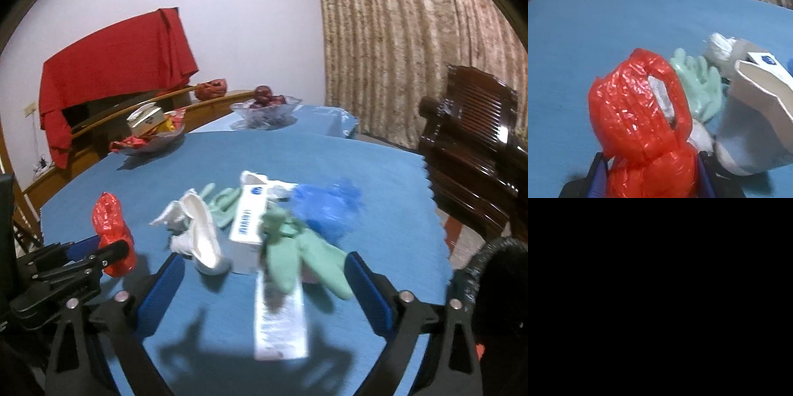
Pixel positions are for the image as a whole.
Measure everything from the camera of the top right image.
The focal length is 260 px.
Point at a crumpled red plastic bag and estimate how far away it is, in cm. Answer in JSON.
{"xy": [638, 108], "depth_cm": 10.7}
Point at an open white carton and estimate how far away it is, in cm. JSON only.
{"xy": [773, 117], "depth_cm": 16.0}
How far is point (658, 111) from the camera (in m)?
0.110
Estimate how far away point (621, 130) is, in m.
0.104
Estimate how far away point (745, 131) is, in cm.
18.4
